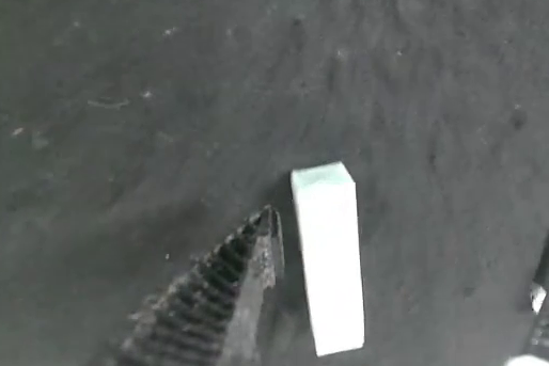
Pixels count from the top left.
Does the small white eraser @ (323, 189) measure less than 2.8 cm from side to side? Yes.
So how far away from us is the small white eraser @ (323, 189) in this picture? 0.136 m.
